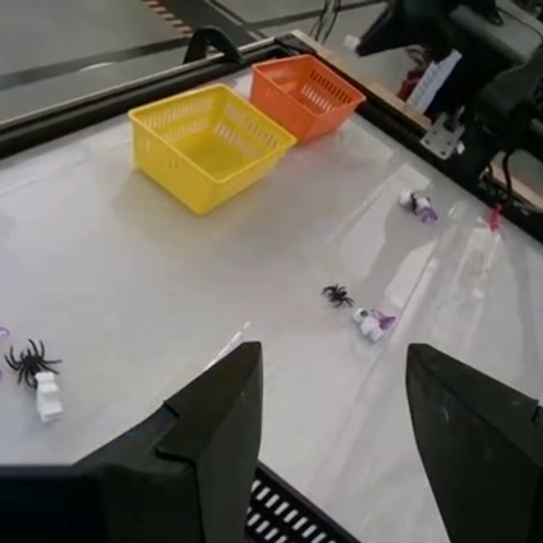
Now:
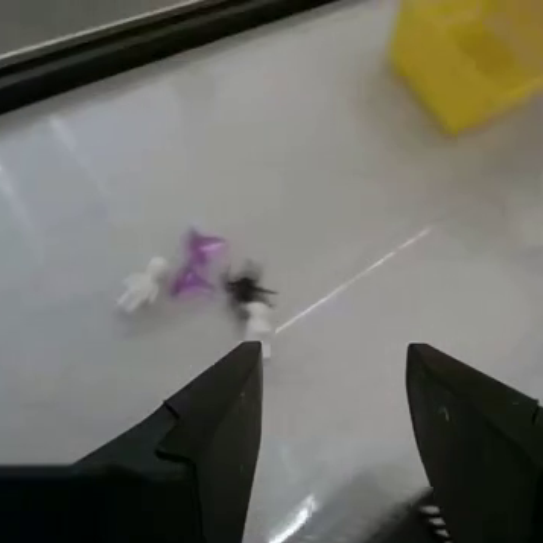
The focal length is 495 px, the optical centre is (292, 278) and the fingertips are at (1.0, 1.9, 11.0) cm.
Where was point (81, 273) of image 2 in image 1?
out of view
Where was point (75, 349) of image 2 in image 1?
out of view
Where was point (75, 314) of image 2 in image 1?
out of view
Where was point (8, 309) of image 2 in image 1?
out of view
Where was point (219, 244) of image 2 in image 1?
[1, 332]
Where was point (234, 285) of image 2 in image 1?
[20, 363]
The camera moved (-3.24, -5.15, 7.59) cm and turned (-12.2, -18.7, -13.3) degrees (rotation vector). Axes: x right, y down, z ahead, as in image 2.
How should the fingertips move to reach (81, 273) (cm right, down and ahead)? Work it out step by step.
Match in image 1: out of view, so can't triangulate
Estimated depth ≈ 26.4 cm
Right of the camera = (x - centre x) × depth / focal length = (81 - 292) × 26.4 / 495 = -11.3 cm
Down from the camera = (y - centre y) × depth / focal length = (273 - 278) × 26.4 / 495 = -0.3 cm
Offset = (right, down, depth) - fingertips = (-11.3, -0.3, 26.4) - (1.0, 1.9, 11.0) = (-12.3, -2.2, 15.4) cm
Between the fingers? no
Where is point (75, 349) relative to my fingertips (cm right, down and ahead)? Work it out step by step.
Match in image 1: out of view, so can't triangulate
Estimated depth ≈ 24.9 cm
Right of the camera = (x - centre x) × depth / focal length = (75 - 292) × 24.9 / 495 = -10.9 cm
Down from the camera = (y - centre y) × depth / focal length = (349 - 278) × 24.9 / 495 = 3.6 cm
Offset = (right, down, depth) - fingertips = (-10.9, 3.6, 24.9) - (1.0, 1.9, 11.0) = (-11.9, 1.7, 13.9) cm
Between the fingers? no
